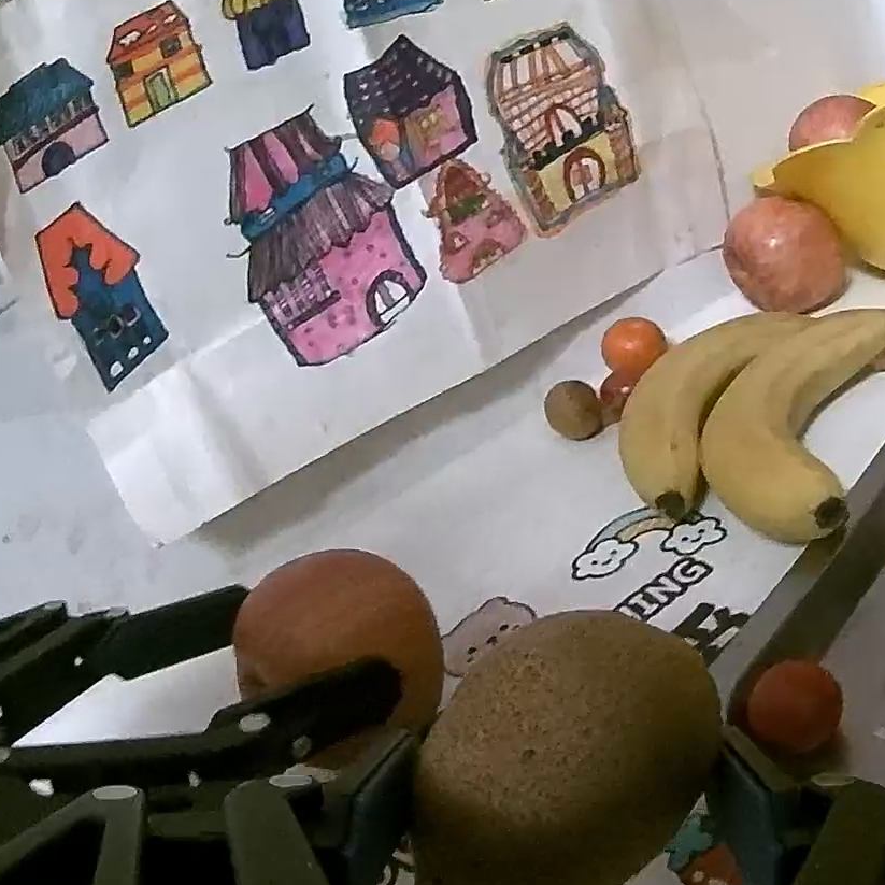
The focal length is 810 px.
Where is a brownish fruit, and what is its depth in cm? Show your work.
Location: (328, 610)
Endpoints: (238, 612), (442, 650)
Size in pixels = sqrt((442 - 238)^2 + (650 - 612)^2) = 208 px
Physical size ≈ 6.0 cm
Depth = focal length * physical size / size in pixels = 810 * 6.0 / 208 = 23.4 cm
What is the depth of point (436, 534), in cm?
35.6
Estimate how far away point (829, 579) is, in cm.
24.1
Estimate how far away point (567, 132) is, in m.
0.376
